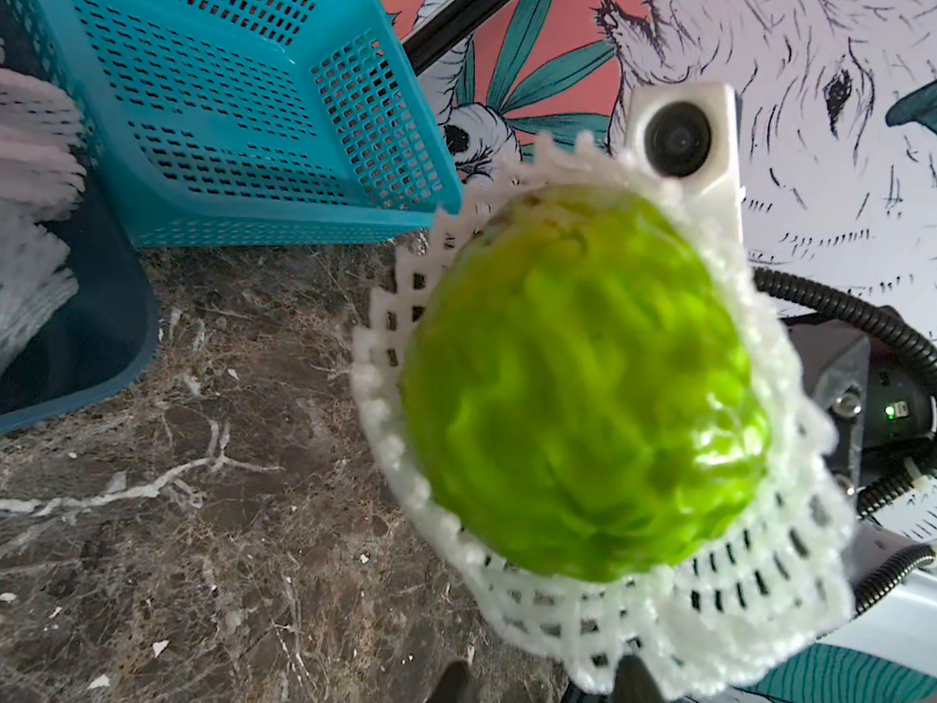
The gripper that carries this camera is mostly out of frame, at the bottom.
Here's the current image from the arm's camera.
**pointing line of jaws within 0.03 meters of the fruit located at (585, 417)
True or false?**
false

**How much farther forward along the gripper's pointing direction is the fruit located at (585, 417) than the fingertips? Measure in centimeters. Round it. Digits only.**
1

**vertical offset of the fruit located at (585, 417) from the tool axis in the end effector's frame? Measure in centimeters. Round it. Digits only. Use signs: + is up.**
4

